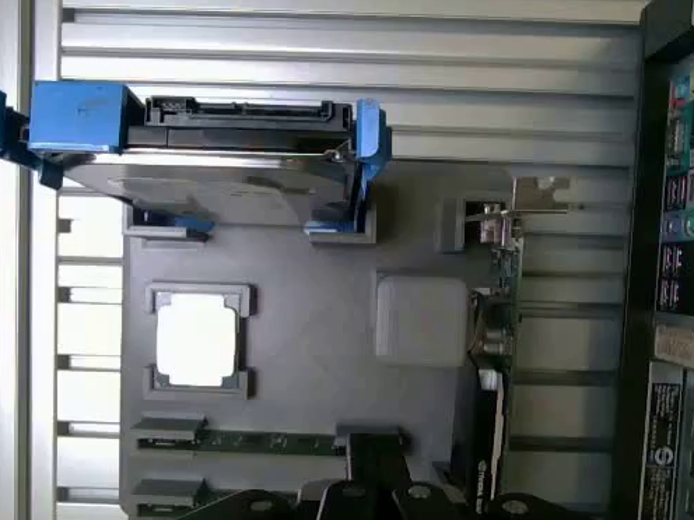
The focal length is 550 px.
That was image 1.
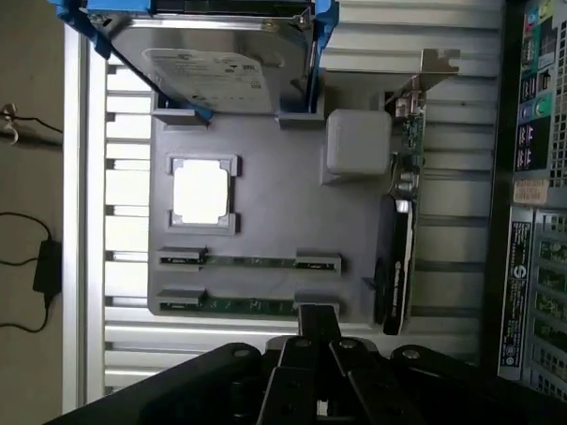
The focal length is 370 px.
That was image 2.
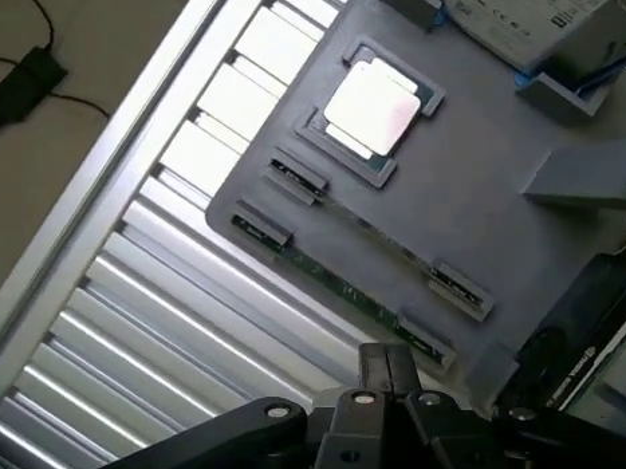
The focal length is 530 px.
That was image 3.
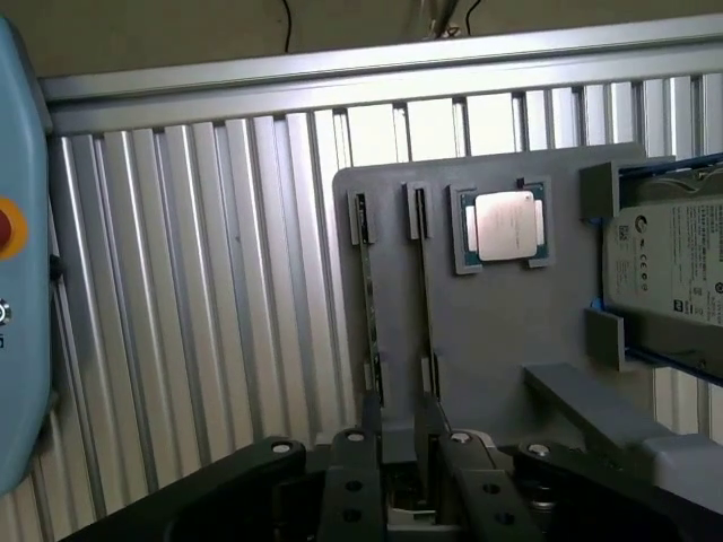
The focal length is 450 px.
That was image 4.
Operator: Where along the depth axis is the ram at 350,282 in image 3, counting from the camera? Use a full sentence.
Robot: The ram at 350,282 in image 3 sits 30.5 centimeters from the camera.
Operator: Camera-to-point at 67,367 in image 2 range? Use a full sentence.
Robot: The point at 67,367 in image 2 has a depth from the camera of 32.3 centimeters.
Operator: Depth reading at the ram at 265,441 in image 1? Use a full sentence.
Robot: The estimated depth of the ram at 265,441 in image 1 from the camera is 30.2 centimeters.
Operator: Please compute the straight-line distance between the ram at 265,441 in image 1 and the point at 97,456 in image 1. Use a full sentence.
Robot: distance from the ram at 265,441 in image 1 to the point at 97,456 in image 1 is roughly 10.4 centimeters
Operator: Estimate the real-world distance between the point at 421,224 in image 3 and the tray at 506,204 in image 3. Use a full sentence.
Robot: Going straight from the point at 421,224 in image 3 to the tray at 506,204 in image 3 covers 4.9 centimeters.
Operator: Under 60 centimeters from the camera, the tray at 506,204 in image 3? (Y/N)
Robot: Y
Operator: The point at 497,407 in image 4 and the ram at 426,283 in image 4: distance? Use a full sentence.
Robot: The 3D distance between the point at 497,407 in image 4 and the ram at 426,283 in image 4 comes to 10.0 centimeters.
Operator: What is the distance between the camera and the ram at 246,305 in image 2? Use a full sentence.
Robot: The camera sees the ram at 246,305 in image 2 at a depth of 30.7 centimeters.
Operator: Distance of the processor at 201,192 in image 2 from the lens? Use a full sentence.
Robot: The processor at 201,192 in image 2 has a depth from the camera of 29.4 centimeters.
